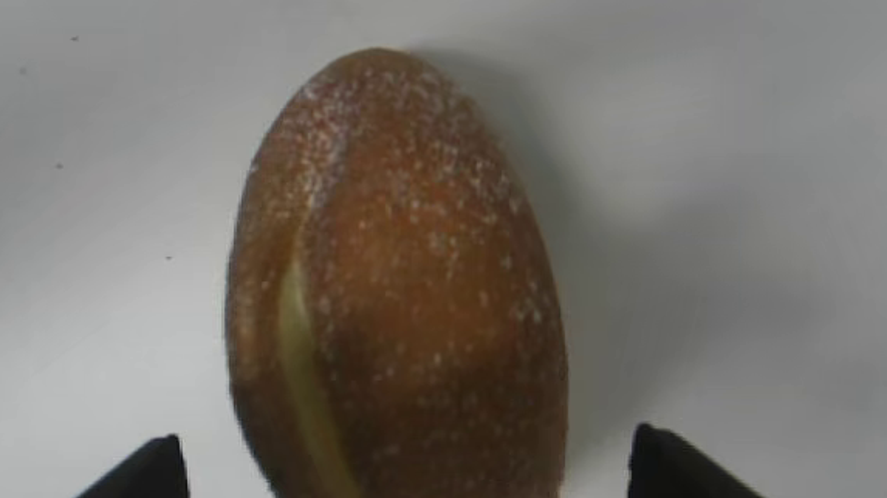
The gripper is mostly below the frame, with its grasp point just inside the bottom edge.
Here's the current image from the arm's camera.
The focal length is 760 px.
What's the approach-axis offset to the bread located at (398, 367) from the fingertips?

0.5in

